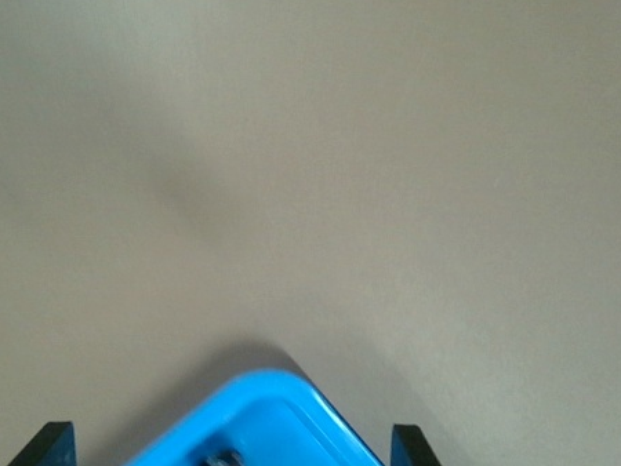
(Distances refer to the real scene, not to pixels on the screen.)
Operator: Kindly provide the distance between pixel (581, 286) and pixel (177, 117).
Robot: 266 mm.
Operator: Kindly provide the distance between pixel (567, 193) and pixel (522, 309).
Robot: 75 mm.
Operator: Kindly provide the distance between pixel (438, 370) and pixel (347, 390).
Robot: 58 mm.
